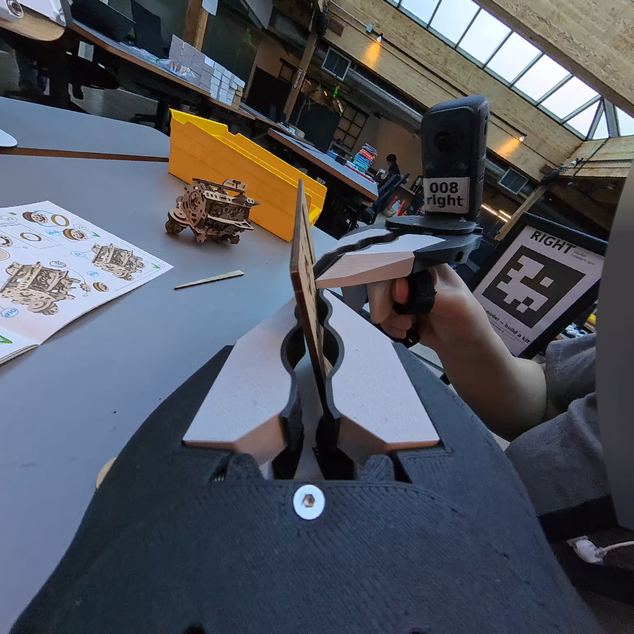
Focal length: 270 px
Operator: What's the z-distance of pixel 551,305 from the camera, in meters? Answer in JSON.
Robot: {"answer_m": 0.612}
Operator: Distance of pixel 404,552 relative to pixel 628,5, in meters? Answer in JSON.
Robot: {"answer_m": 5.168}
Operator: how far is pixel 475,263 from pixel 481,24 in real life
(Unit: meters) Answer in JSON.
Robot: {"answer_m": 4.874}
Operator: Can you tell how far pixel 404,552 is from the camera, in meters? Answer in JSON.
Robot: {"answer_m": 0.044}
